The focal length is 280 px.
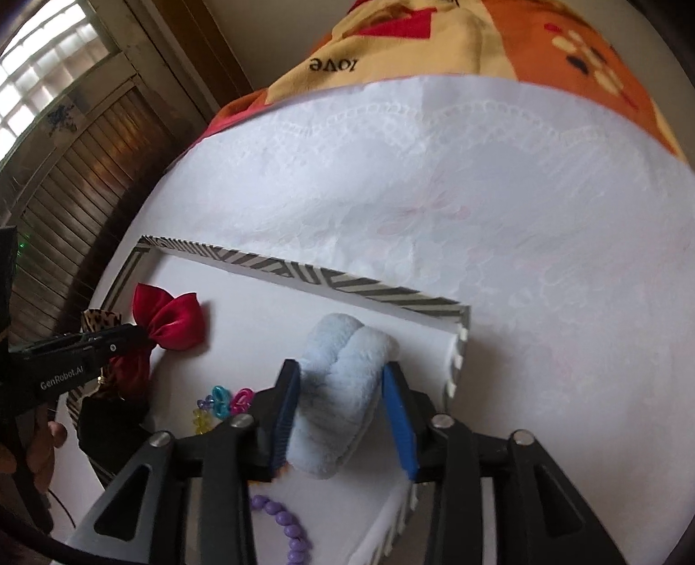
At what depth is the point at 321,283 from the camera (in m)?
0.164

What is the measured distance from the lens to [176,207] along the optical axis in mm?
290

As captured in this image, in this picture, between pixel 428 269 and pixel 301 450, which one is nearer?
pixel 301 450

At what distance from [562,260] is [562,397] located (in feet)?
0.282

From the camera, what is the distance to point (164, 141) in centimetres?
43.3

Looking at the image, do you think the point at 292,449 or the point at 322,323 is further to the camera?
the point at 322,323

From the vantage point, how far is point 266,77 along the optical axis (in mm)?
512

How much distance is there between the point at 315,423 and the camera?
10.9 centimetres

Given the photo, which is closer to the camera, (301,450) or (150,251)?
(301,450)

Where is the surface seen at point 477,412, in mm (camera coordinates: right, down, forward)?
(69, 67, 123)

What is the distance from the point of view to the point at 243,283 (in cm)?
20.7

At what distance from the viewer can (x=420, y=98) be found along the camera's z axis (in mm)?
180

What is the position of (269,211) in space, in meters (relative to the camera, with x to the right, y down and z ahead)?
(-0.065, -0.060, 0.221)

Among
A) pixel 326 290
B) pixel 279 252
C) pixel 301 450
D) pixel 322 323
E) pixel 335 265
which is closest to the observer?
pixel 301 450

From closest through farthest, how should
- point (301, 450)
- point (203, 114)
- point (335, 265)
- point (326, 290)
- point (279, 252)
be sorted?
point (301, 450) < point (326, 290) < point (335, 265) < point (279, 252) < point (203, 114)

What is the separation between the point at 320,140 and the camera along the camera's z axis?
215 millimetres

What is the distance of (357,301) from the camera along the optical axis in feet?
0.539

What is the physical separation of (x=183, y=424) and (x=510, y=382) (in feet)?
0.724

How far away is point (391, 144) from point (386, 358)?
15.3 centimetres

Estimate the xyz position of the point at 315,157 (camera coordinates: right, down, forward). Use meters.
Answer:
(-0.026, -0.104, 0.213)

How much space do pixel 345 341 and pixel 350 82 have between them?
0.240 m

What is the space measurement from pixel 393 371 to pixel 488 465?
0.057 metres

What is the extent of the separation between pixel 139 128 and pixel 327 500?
0.639 m
